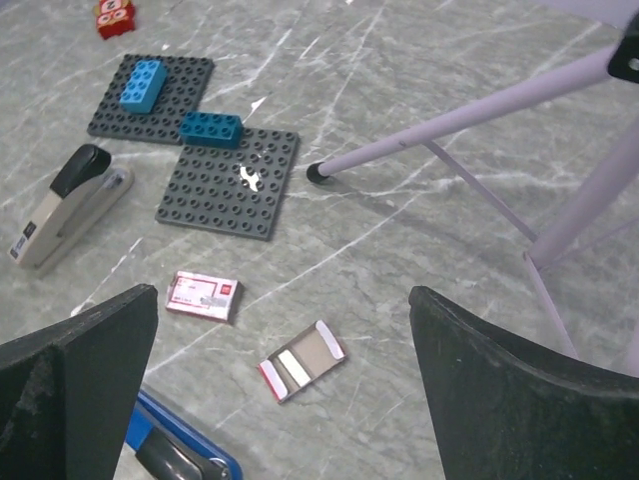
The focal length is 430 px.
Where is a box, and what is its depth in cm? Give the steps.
Position in the image: (313, 354)
Opposite edges: (268, 384), (334, 338)
Apparent size = sqrt((334 - 268)^2 + (384 - 338)^2) = 80 px
Physical size: about 6.9 cm
Distance = focal length * physical size / apparent size = 430 * 6.9 / 80 = 37.1 cm
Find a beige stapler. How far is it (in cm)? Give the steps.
Position in the image: (89, 185)
Opposite edges: (20, 265), (110, 160)
Apparent size = sqrt((110 - 20)^2 + (265 - 160)^2) = 138 px
Physical size: about 14.0 cm
Distance = focal length * physical size / apparent size = 430 * 14.0 / 138 = 43.6 cm
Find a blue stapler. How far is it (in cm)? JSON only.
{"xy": [177, 454], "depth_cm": 31.3}
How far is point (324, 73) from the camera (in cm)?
51.5
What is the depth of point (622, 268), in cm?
37.1
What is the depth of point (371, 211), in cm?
43.1
